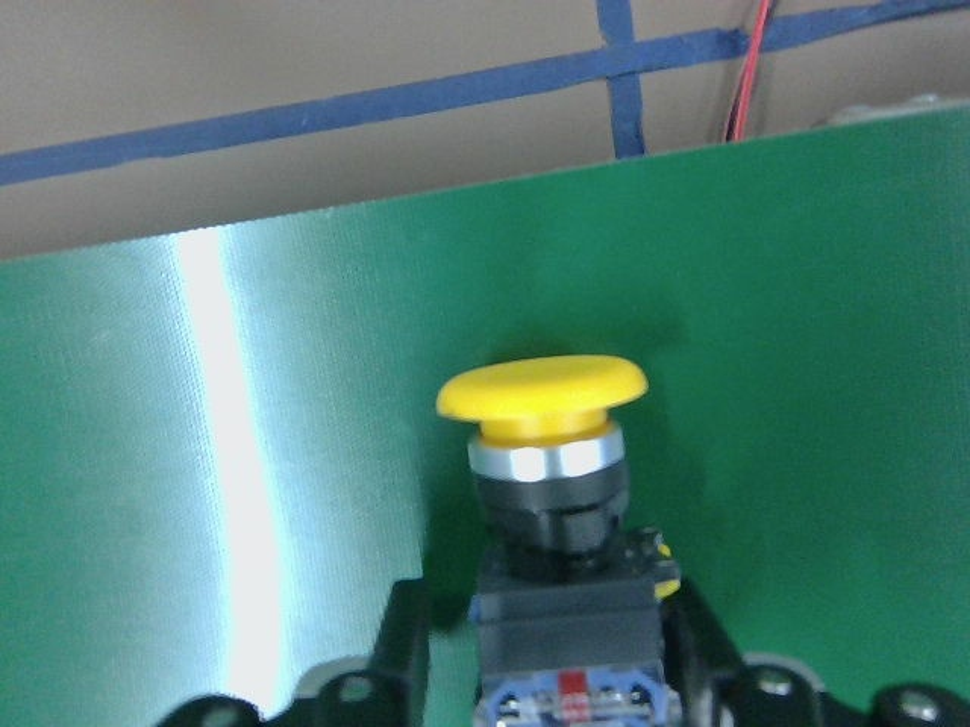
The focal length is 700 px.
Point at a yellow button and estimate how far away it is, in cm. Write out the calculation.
Position in the image: (553, 400)
Edges: (438, 409), (642, 393)
Apparent span = sqrt((642 - 438)^2 + (409 - 393)^2) = 205 px
Real span ≈ 4.1 cm
Depth = focal length * real span / apparent span = 700 * 4.1 / 205 = 14.0 cm
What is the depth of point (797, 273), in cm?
15.1
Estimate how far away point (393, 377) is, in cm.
15.9
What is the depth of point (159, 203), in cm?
23.4
